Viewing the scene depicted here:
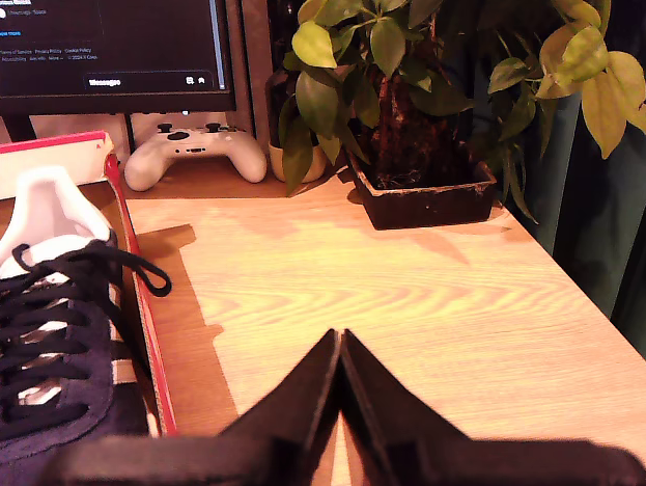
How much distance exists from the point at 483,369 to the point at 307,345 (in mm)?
115

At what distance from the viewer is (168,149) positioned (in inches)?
21.63

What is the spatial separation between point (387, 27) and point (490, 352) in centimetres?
24.7

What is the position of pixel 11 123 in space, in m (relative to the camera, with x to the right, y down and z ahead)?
(-0.345, -0.133, 0.531)

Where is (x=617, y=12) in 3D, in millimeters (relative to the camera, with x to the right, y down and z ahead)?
(312, -244, 493)

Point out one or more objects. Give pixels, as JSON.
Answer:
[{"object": "red shoebox", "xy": [140, 293]}, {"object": "dark laced sneaker", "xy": [46, 335]}]

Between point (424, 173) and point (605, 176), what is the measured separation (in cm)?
22.6

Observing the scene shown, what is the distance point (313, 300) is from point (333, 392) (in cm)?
25.8

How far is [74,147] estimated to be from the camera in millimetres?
367

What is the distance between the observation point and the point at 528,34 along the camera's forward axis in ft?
1.234

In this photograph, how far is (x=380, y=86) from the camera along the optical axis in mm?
446

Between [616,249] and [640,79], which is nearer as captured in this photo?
[640,79]

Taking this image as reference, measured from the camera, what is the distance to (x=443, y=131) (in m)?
0.489

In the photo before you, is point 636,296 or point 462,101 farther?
point 636,296

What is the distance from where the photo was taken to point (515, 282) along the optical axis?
37.3 centimetres

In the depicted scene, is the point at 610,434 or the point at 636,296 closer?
the point at 610,434

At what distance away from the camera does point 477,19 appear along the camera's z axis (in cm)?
36.3

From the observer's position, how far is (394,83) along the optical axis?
1.452ft
